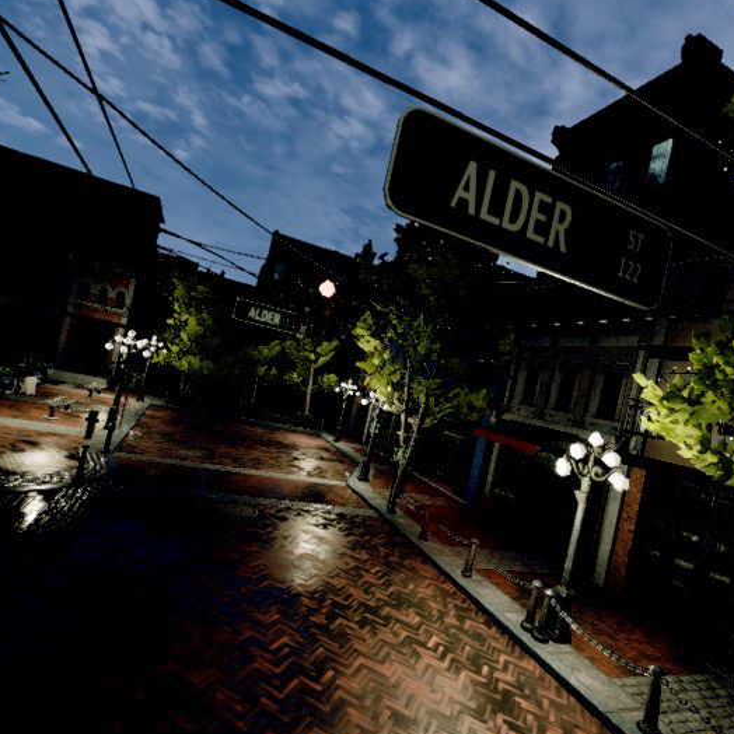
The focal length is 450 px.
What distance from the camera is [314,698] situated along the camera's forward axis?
5.31 metres

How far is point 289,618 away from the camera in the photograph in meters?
6.89

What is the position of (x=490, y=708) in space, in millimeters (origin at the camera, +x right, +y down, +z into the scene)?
(1627, 4482, 5818)

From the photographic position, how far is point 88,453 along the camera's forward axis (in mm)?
12846

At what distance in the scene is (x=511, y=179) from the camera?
2.15 metres

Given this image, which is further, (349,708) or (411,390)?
(411,390)

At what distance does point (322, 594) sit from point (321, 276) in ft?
18.1

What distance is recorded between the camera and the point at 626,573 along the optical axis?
10.9 metres

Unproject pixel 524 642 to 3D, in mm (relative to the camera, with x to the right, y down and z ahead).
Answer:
(2645, 4622, 7451)

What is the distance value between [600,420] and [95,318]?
28770mm

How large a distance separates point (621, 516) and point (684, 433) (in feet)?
21.8

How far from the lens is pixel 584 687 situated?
649 centimetres

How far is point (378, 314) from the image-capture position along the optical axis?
1210 inches

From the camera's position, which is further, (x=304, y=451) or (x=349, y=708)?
(x=304, y=451)

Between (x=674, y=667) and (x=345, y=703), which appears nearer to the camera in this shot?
(x=345, y=703)

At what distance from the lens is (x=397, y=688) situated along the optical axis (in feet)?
19.0

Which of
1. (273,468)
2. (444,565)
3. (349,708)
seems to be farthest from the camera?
(273,468)

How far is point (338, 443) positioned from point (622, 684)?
63.6 ft

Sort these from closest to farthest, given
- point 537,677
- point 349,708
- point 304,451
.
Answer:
point 349,708 < point 537,677 < point 304,451

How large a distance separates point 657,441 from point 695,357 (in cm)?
706

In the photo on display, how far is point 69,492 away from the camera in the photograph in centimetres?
997

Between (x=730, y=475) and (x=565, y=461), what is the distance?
2932 mm

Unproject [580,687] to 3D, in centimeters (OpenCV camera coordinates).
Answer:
(312, 468, 647)
